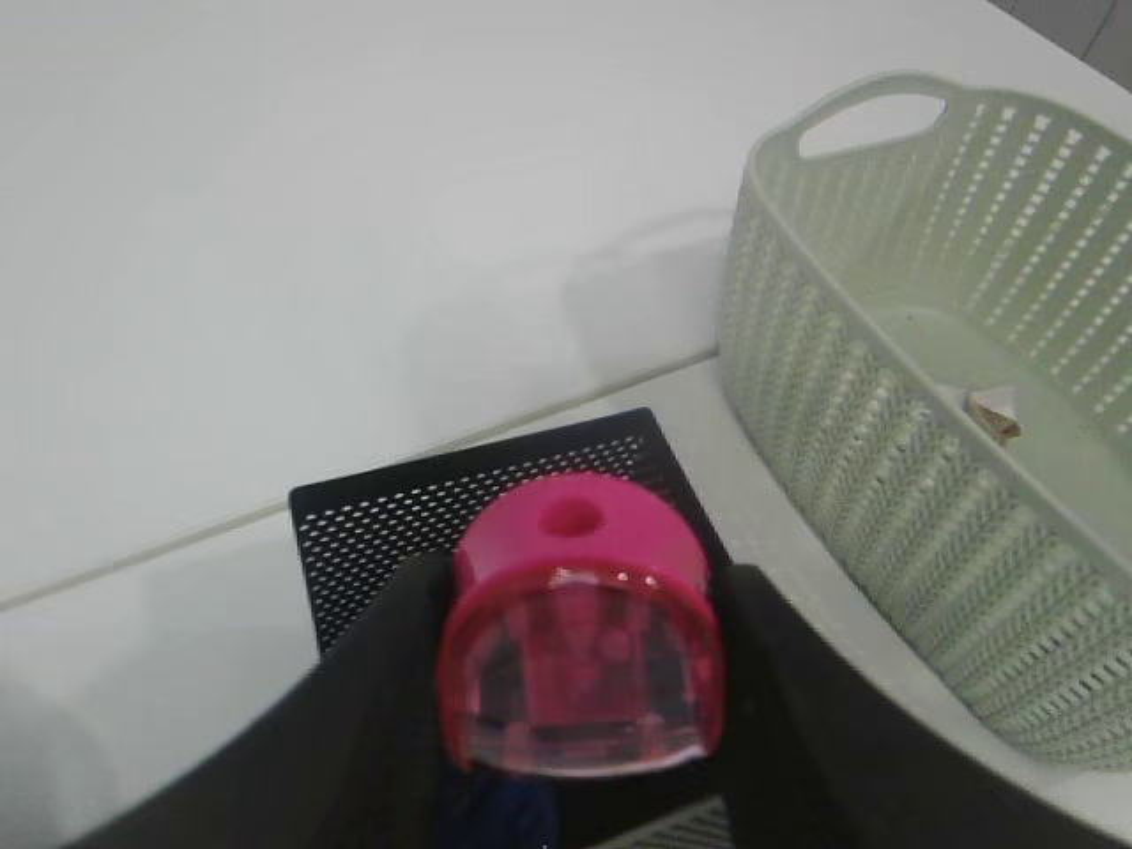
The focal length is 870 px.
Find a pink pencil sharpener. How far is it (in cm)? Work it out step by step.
Position in the image: (579, 667)
Edges: (581, 474), (581, 775)
Span in pixels = 775 - 474 = 301 px
Physical span ~ 3.7 cm
Distance = focal length * physical span / span in pixels = 870 * 3.7 / 301 = 10.7 cm
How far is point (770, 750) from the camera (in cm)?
8.9
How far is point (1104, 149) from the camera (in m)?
0.31
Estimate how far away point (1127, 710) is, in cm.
20.2
